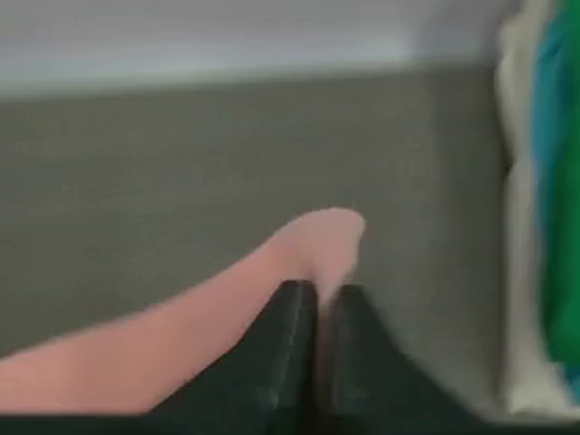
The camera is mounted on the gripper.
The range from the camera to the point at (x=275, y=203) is 43.8 centimeters.
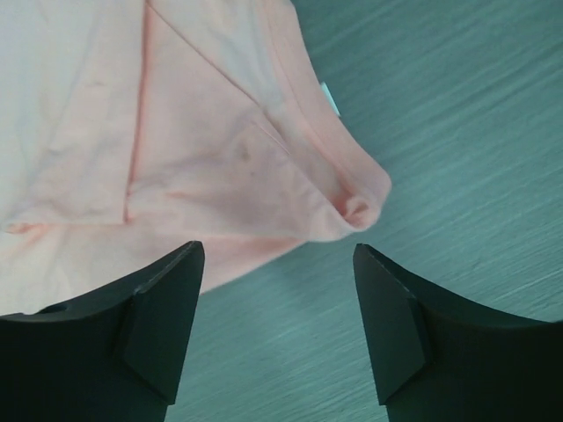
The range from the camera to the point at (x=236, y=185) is 26.1 centimeters.
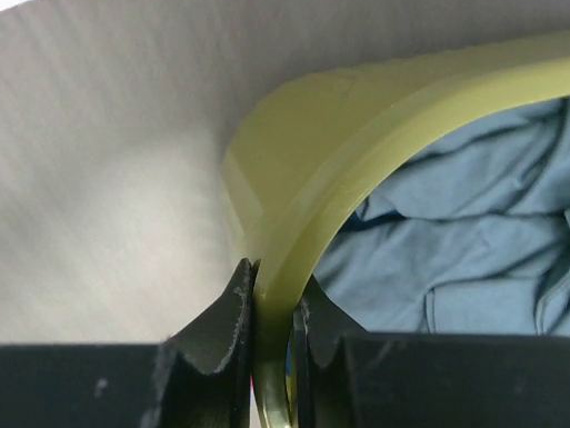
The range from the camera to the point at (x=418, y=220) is 26.4 centimeters.
